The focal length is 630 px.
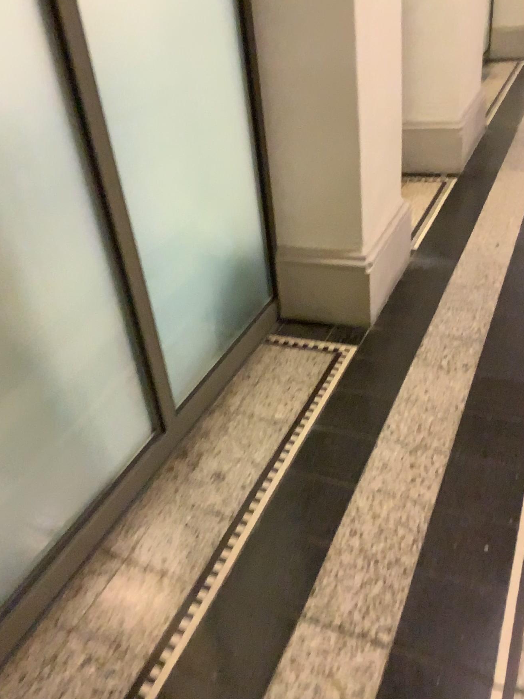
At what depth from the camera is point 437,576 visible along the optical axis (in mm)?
1462

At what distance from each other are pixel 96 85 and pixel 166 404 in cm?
88

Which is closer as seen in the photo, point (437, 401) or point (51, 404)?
point (51, 404)

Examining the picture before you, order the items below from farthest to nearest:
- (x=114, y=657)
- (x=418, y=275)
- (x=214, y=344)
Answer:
(x=418, y=275)
(x=214, y=344)
(x=114, y=657)

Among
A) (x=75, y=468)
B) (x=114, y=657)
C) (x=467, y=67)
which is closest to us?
(x=114, y=657)

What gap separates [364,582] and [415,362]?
0.92 m

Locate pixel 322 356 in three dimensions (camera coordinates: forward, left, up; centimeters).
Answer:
(228, -22, -3)

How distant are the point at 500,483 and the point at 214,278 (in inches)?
41.4

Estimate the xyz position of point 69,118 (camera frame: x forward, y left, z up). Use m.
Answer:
(1.37, 0.42, 0.50)

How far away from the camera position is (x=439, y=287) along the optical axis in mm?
2629

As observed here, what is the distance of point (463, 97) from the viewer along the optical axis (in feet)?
12.1

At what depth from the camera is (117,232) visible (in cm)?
155

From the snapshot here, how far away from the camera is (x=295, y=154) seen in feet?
7.06

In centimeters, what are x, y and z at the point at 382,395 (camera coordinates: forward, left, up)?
(205, -39, -15)

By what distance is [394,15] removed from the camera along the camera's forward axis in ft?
7.01

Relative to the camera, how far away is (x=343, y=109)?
6.64ft

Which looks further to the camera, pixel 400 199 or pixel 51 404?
pixel 400 199

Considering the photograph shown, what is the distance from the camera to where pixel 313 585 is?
58.2 inches

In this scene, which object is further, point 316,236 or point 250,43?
point 316,236

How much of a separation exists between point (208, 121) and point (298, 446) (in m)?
1.02

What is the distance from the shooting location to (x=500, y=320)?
7.70ft

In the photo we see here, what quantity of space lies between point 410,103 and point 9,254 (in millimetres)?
2931

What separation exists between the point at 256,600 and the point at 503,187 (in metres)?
2.88
